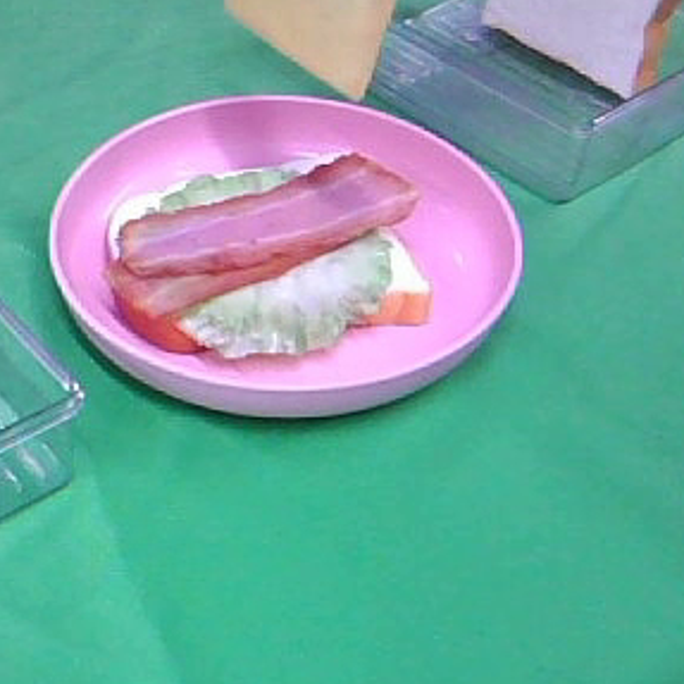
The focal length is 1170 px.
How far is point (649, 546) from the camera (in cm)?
45.0
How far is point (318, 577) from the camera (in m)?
0.440
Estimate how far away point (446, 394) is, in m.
0.502
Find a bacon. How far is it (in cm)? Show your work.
Position in the image: (346, 196)
Endpoints: (127, 267), (408, 183)
Size in pixels = sqrt((408 - 127)^2 + (267 - 183)^2) = 293 px
Physical size: about 13.5 cm
Distance = focal length * physical size / size in pixels = 1170 * 13.5 / 293 = 53.9 cm
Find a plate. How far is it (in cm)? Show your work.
Position in the image: (458, 232)
Endpoints: (51, 256), (520, 256)
Size in pixels = 520 - 51 = 469 px
Physical size: about 20.7 cm
Distance = focal length * physical size / size in pixels = 1170 * 20.7 / 469 = 51.6 cm
